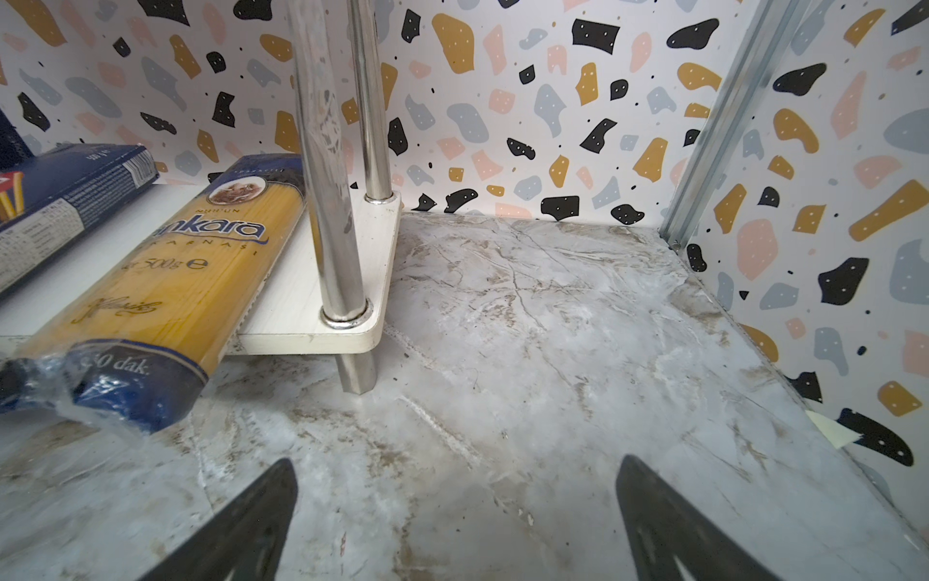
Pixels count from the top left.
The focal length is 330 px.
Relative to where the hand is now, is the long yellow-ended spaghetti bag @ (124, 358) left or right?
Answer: Left.
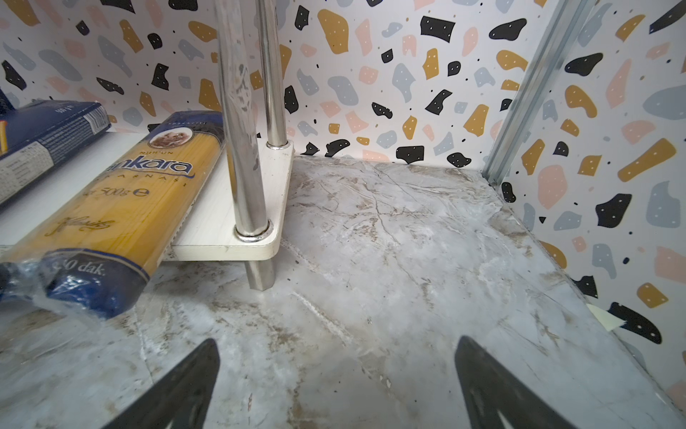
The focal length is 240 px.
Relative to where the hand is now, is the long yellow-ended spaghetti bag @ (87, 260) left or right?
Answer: Left.
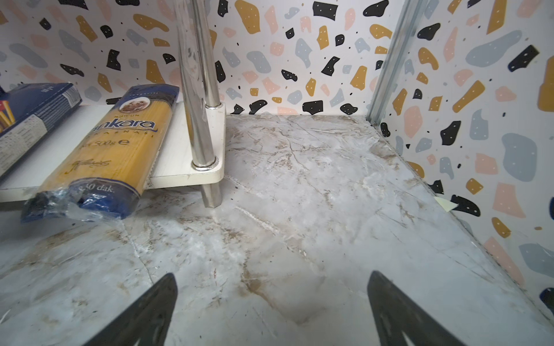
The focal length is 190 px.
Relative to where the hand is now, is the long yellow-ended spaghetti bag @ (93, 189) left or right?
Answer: Left.
